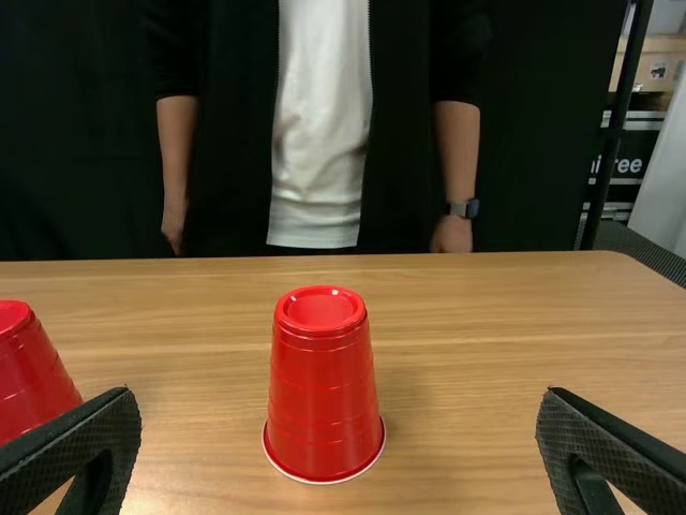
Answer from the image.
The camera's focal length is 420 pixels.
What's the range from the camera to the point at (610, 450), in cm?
7.0 centimeters
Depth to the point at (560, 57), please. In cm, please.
85.7 centimeters
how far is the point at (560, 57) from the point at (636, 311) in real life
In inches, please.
24.3 inches
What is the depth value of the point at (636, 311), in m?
0.487 meters
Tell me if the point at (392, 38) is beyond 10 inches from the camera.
yes
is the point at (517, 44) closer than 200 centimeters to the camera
yes
